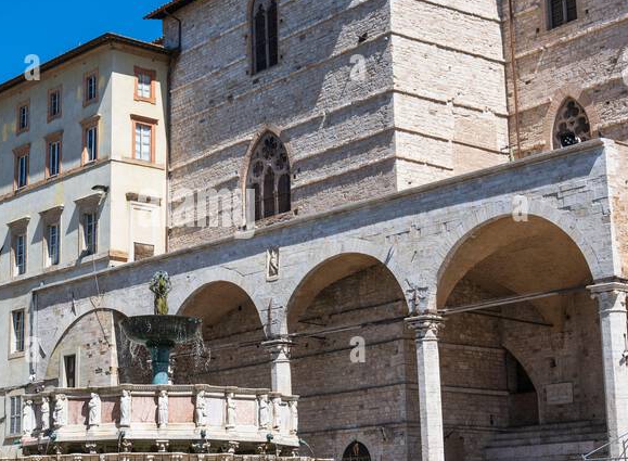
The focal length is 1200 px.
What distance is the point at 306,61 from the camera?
35.7 m

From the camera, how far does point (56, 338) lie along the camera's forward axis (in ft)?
120

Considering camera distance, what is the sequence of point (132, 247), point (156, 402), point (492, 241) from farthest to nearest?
point (132, 247)
point (492, 241)
point (156, 402)

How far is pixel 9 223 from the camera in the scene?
41911 millimetres

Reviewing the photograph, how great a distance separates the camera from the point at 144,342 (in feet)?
75.9

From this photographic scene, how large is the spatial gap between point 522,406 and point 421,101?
28.5 feet

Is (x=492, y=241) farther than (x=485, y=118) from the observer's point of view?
No

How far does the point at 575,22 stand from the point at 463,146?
4.34 meters

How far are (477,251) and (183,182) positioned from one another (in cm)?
1519

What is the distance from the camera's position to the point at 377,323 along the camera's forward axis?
32.0 m

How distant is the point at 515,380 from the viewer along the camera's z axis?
33323mm

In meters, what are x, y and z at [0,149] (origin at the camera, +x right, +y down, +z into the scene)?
(-11.57, -3.02, 43.60)

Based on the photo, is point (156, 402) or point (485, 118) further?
point (485, 118)

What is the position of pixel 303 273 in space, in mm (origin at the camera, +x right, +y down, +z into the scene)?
(-271, 1043, 28892)

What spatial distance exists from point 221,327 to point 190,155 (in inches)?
264

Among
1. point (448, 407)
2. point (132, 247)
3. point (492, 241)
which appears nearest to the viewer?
point (492, 241)

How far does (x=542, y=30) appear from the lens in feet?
111

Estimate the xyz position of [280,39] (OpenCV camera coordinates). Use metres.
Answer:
(-1.04, -5.80, 36.76)

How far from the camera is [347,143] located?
33602 mm

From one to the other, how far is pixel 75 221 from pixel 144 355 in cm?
694

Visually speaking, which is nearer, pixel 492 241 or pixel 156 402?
pixel 156 402

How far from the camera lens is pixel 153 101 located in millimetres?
40222

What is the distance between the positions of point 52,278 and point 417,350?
1653cm
